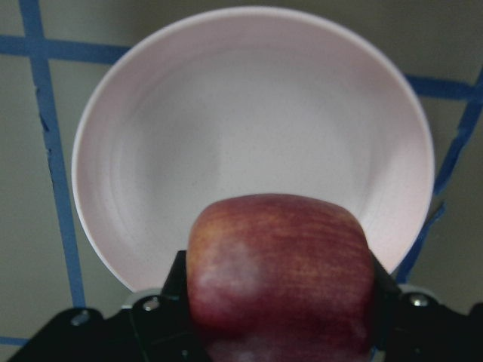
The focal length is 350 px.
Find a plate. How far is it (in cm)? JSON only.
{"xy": [252, 99], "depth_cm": 19.1}
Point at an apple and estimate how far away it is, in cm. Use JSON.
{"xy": [281, 269], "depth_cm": 11.4}
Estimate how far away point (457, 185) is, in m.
0.22
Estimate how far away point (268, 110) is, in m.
0.19
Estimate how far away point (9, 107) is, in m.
0.20
